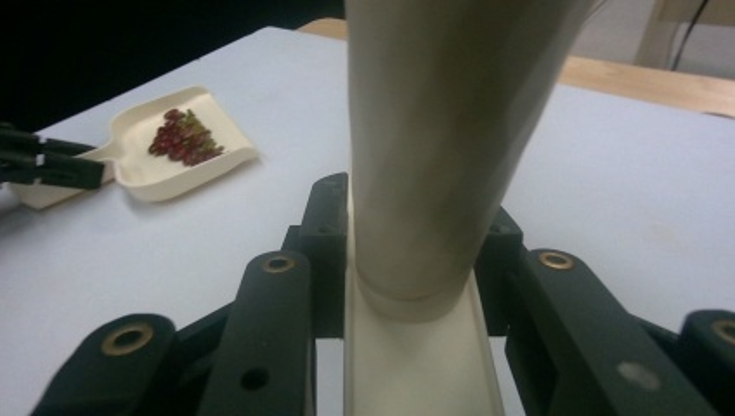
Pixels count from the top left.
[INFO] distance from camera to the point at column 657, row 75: 0.352 m
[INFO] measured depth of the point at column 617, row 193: 0.231 m
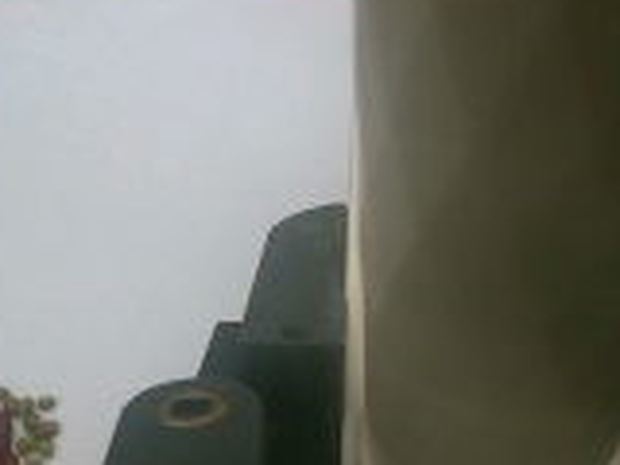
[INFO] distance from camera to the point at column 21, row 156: 0.304 m
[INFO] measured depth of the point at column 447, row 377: 0.065 m
